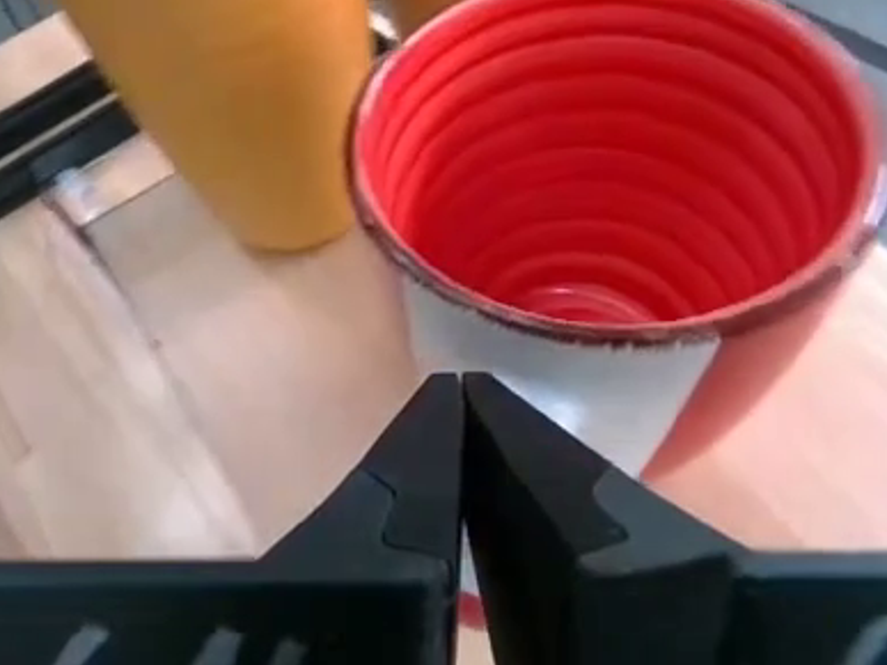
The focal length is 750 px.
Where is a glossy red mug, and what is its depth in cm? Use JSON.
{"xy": [619, 173], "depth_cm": 16.4}
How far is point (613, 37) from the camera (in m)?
0.144
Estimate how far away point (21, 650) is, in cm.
3.5
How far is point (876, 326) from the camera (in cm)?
21.3
